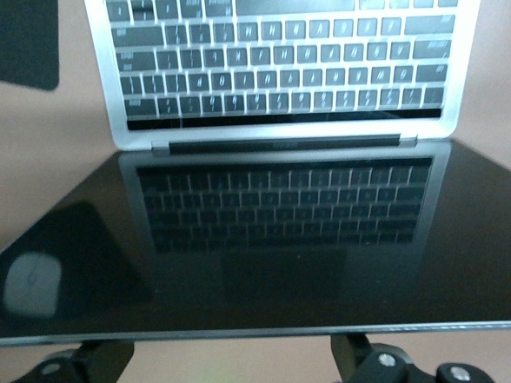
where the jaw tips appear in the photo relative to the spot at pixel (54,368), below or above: above
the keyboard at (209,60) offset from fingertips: 27 mm to the left; 154 mm up; 120 mm forward
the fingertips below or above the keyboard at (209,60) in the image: below
